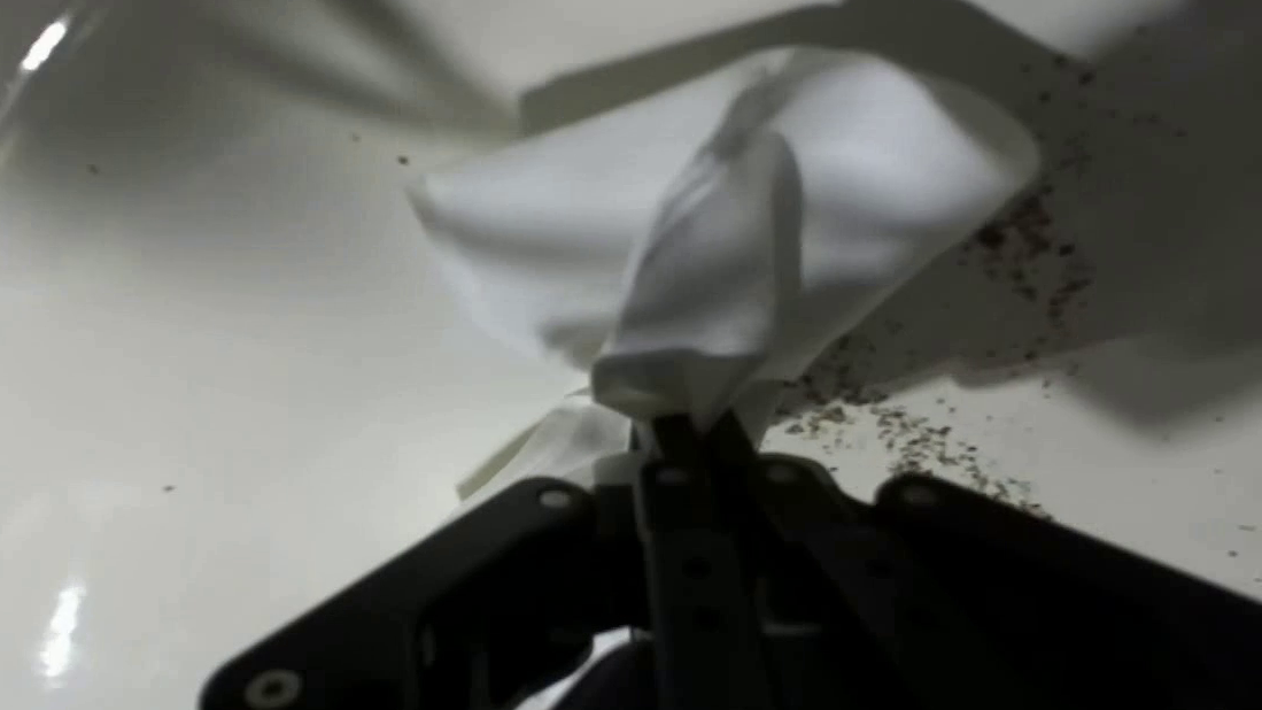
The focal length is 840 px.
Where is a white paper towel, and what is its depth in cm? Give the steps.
Location: (682, 236)
Edges: (487, 328), (1023, 129)
Span in pixels = √((1023 - 487)² + (328 - 129)²) = 572 px
Real span ≈ 9.5 cm
Distance = focal length × real span / span in pixels = 840 × 9.5 / 572 = 14.0 cm
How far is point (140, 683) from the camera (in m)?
0.217
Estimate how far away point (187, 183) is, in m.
0.134
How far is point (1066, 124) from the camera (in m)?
0.141
